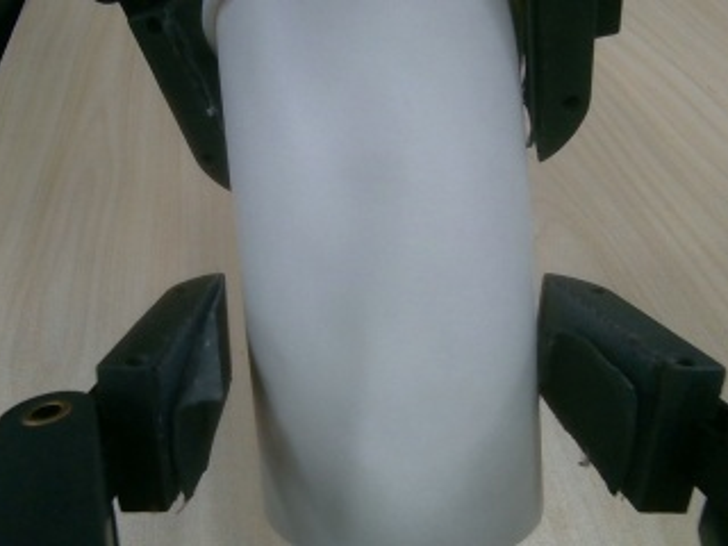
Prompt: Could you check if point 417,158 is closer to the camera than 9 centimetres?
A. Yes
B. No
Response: A. Yes

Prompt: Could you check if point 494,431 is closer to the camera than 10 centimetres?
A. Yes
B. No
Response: A. Yes

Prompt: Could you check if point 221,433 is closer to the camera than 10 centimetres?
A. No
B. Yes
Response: A. No

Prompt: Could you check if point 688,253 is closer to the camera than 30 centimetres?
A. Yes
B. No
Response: A. Yes

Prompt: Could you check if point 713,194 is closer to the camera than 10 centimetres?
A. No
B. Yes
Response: A. No

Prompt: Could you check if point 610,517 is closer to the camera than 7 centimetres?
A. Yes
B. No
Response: B. No

